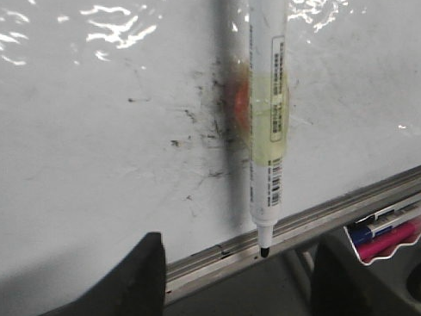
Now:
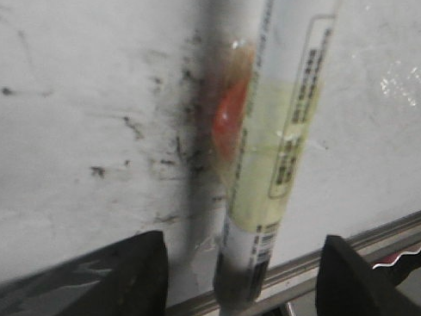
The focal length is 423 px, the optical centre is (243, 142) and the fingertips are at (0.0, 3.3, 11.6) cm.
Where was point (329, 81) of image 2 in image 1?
[302, 78]
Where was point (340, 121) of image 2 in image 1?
[317, 104]
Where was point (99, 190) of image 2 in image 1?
[176, 155]
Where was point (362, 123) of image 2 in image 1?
[333, 104]
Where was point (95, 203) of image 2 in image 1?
[175, 163]
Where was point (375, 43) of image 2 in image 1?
[328, 50]
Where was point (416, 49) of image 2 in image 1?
[359, 50]
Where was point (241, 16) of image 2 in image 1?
[240, 47]
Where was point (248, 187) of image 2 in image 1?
[258, 137]
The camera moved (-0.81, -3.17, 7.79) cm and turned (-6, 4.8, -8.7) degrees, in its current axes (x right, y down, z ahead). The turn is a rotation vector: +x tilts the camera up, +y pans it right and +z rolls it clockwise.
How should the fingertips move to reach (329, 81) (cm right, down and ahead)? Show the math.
Match in image 1: (302, 78)
Lens distortion: small
Without the rotation = (302, 78) rotated by (6, -4.8, 8.7) degrees = (280, 40)
Parallax in x = 280 - 329 = -49 px
Pixels from centre = 280 - 243 = 37 px
Depth = (focal length * move right - pixels from centre * move ahead) / parallax = (423 * (-0.81) - 37 * 7.79) / (-49) = (-342.63 - 288.23) / (-49) = -630.86 / (-49) = 12.9 cm
Right of the camera = (x - centre x) * depth / focal length = (329 - 243) * 12.9 / 423 = 2.6 cm
Down from the camera = (y - centre y) * depth / focal length = (81 - 142) * 12.9 / 423 = -1.9 cm
From the fingertips = (right, down, depth) - fingertips = (2.6, -1.9, 12.9) - (0.0, 3.3, 11.6) = (2.6, -5.2, 1.3) cm
Between the fingers? no
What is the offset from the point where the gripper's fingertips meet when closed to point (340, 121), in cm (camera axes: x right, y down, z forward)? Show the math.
Match in image 1: (317, 104)
Lens distortion: small
Without the rotation = (317, 104) rotated by (6, -4.8, 8.7) degrees = (290, 69)
Parallax in y = 69 - 121 = -52 px
Pixels from centre = 69 - 142 = -73 px
Depth = (focal length * move down - pixels from centre * move ahead) / parallax = (423 * (-3.17) - (-73) * 7.79) / (-52) = (-1340.91 - (-568.67)) / (-52) = -772.24 / (-52) = 14.9 cm
Right of the camera = (x - centre x) * depth / focal length = (340 - 243) * 14.9 / 423 = 3.4 cm
Down from the camera = (y - centre y) * depth / focal length = (121 - 142) * 14.9 / 423 = -0.7 cm
From the fingertips = (right, down, depth) - fingertips = (3.4, -0.7, 14.9) - (0.0, 3.3, 11.6) = (3.4, -4.0, 3.3) cm
Between the fingers? no
